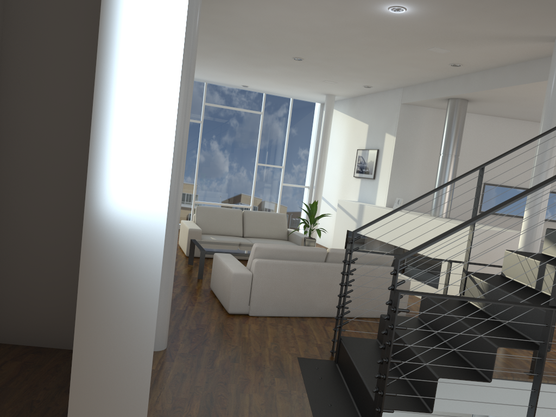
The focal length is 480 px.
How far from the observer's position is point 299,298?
3.86 meters

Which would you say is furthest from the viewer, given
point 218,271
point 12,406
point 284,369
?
point 218,271

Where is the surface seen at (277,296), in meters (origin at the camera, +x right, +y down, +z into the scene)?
(0.00, 0.59, 3.79)

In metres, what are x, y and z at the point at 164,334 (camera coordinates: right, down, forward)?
(-0.68, 0.68, 2.88)

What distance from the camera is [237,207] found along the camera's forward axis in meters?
8.26

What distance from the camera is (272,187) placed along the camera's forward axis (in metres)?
8.42

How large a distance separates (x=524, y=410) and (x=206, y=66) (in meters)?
5.32

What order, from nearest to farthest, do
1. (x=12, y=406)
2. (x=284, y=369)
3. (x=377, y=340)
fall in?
(x=12, y=406)
(x=284, y=369)
(x=377, y=340)

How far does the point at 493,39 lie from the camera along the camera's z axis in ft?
12.8

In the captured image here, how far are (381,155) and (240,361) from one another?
440cm

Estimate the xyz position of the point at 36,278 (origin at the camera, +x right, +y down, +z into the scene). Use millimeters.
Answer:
(-1343, 321, 2679)

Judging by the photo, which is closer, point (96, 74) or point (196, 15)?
point (96, 74)

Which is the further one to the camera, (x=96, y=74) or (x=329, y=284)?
(x=329, y=284)

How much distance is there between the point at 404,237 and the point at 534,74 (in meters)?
2.06

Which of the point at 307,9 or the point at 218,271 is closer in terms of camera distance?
the point at 307,9

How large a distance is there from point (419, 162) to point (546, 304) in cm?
420

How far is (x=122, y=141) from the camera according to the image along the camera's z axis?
2.61 ft

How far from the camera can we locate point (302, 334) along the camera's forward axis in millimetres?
3476

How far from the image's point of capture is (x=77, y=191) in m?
2.64

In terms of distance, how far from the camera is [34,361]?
99.6 inches

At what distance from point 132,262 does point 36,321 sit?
7.33ft

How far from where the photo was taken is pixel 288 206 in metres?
8.56

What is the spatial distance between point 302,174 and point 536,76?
15.4 ft
